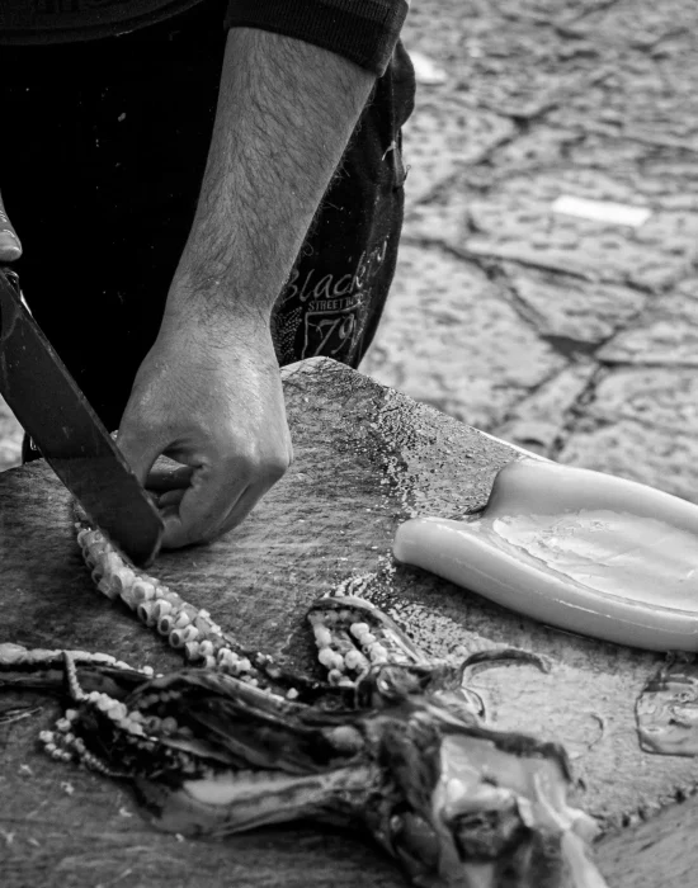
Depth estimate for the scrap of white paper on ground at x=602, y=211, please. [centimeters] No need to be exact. 316 cm.
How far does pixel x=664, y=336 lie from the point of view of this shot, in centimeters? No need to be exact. 277 cm.
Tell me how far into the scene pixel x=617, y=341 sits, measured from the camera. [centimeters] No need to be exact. 277 cm.
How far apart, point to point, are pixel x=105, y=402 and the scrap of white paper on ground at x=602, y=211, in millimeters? 1486 mm.
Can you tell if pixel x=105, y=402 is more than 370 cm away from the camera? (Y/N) N.
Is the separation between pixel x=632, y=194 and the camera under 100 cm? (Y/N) N.
